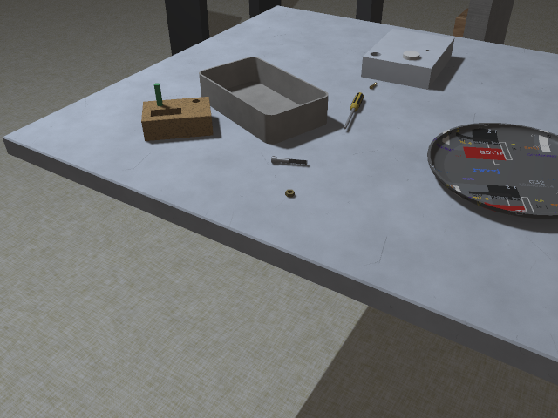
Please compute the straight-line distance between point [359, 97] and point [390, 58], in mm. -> 112 millimeters.
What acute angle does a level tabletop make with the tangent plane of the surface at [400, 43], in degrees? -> 0 degrees.
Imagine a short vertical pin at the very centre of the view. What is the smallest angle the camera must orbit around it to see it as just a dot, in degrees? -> 53 degrees.
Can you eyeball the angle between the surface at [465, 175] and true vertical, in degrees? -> 90 degrees.
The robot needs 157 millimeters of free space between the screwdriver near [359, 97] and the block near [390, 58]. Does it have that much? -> No.
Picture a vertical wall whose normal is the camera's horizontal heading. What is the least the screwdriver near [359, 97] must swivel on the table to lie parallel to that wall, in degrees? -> 72 degrees.
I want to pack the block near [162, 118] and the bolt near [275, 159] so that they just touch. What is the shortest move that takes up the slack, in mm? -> 108 millimeters.
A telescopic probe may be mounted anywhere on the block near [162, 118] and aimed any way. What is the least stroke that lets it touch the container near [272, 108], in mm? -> 15 millimeters.
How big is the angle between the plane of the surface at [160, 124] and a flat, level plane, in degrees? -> 89 degrees.
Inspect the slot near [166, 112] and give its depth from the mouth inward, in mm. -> 8 millimeters.
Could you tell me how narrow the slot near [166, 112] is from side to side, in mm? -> 20 millimeters.
